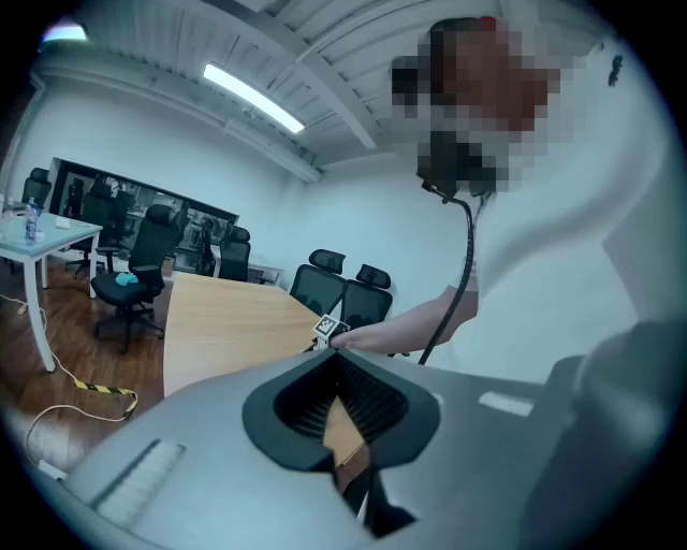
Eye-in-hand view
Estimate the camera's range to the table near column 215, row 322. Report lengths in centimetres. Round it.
Looks like 44 centimetres.
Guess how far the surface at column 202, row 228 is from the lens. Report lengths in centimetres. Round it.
It's 178 centimetres away.
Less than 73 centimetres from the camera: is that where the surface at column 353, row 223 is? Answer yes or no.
no
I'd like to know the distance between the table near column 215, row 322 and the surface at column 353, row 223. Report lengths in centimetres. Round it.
They're about 144 centimetres apart.
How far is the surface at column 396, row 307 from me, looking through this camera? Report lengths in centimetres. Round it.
Looks like 122 centimetres.
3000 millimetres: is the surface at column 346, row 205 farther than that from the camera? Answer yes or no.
no
